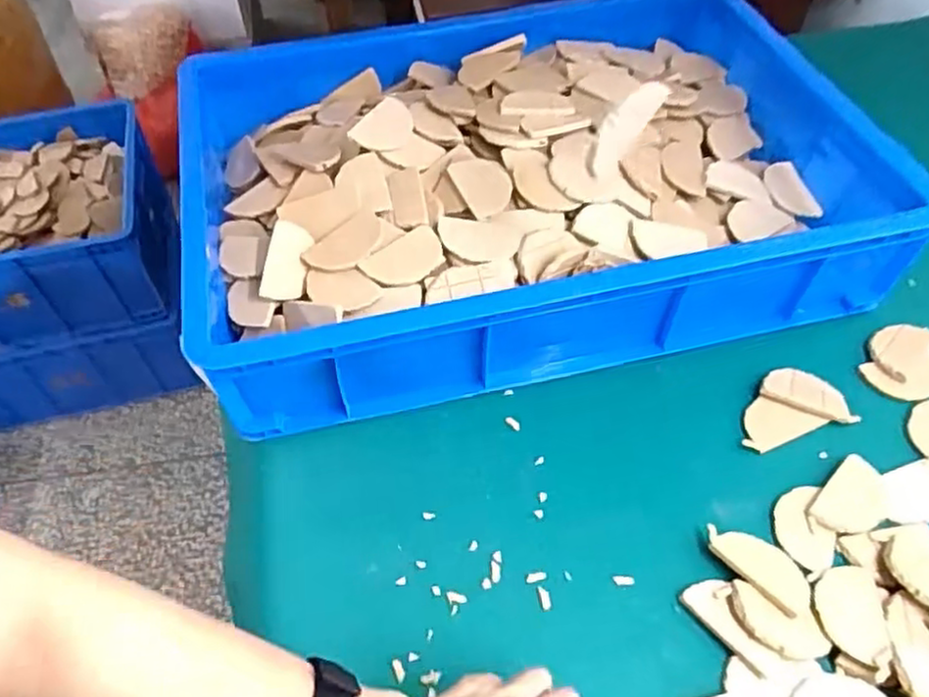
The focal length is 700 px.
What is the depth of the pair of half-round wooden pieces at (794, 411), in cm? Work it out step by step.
Edges: (743, 443), (849, 407)
Physical size ≈ 9.3 cm
Apparent size = √((849 - 743)² + (443 - 407)²) = 112 px
Distance from the camera = focal length × physical size / apparent size = 700 × 9.3 / 112 = 58.1 cm
